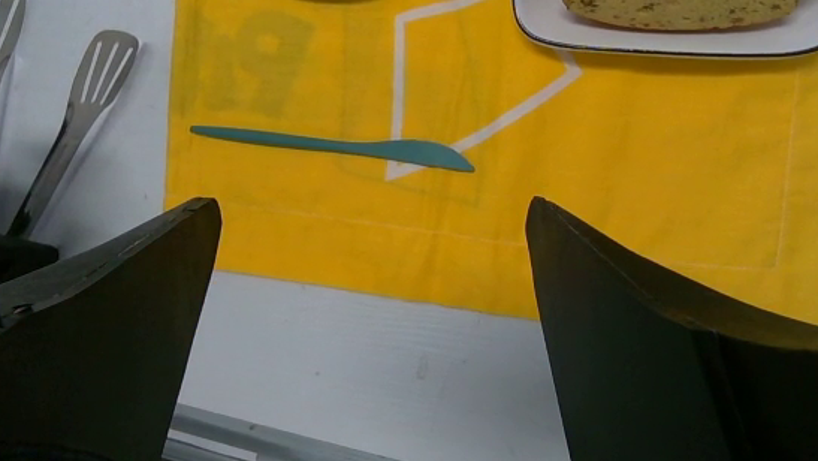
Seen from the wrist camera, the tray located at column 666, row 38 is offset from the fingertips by 14.0 centimeters right.
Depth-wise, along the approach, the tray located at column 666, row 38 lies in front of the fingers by 14.5 centimeters.
